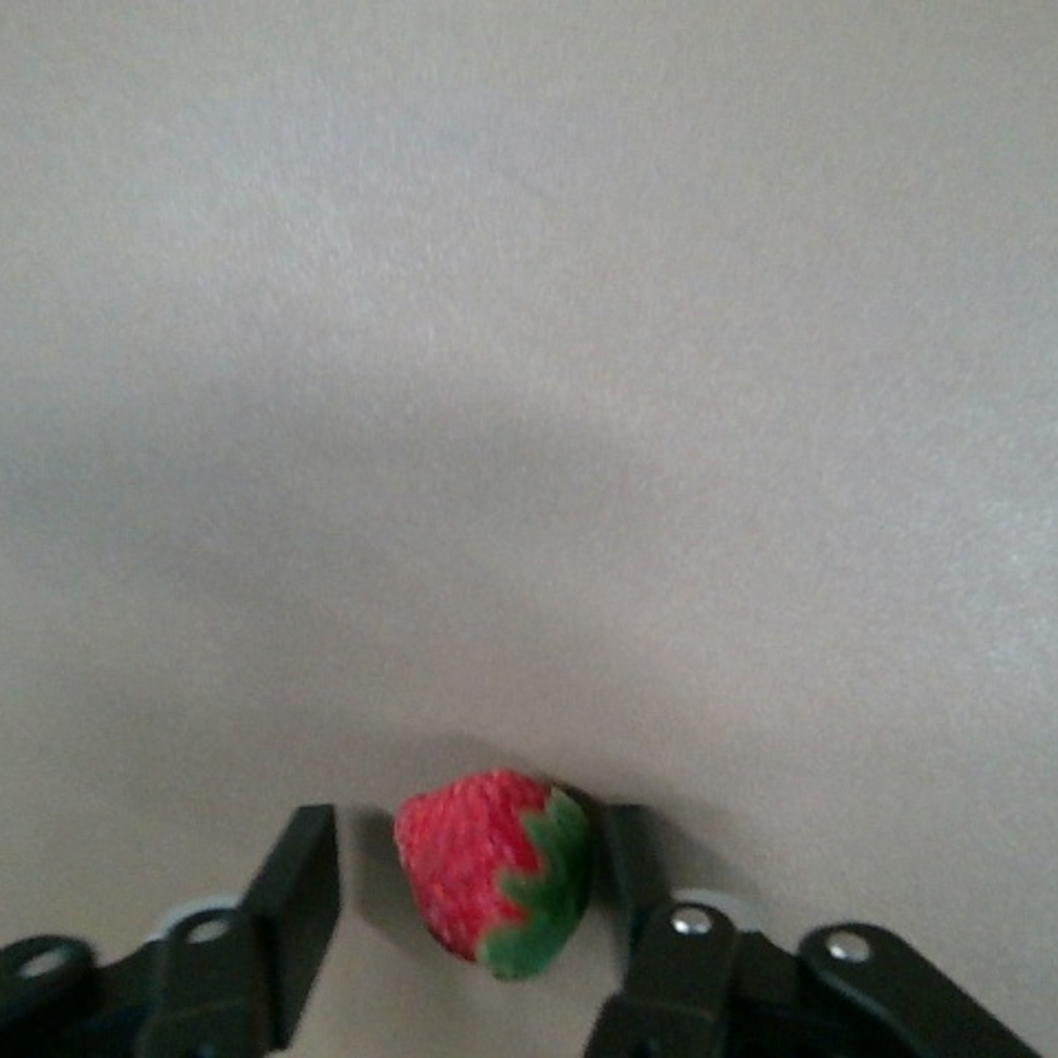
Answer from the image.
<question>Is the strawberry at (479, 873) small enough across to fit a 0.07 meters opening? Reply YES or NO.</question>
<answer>YES</answer>
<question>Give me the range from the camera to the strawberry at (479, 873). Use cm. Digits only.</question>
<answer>13</answer>
